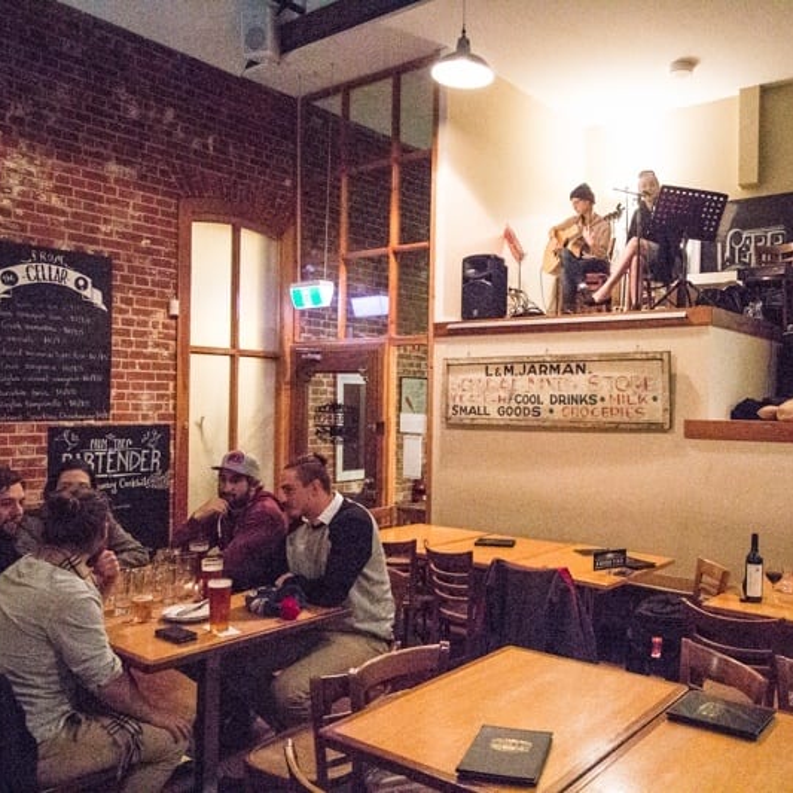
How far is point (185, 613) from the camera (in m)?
3.094
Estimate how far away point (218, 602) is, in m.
2.963
